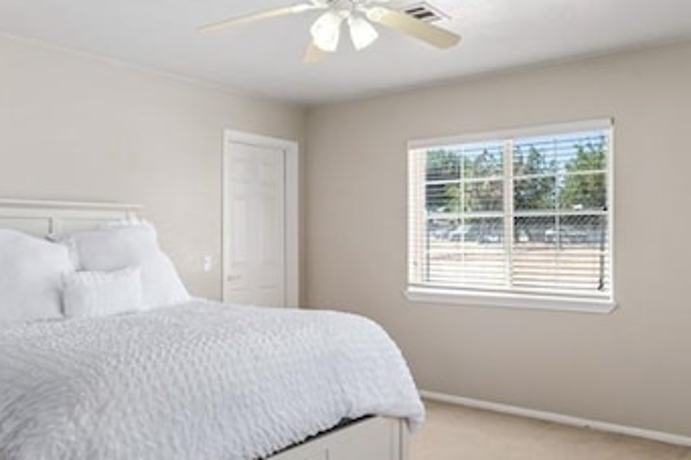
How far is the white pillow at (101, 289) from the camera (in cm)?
309.6
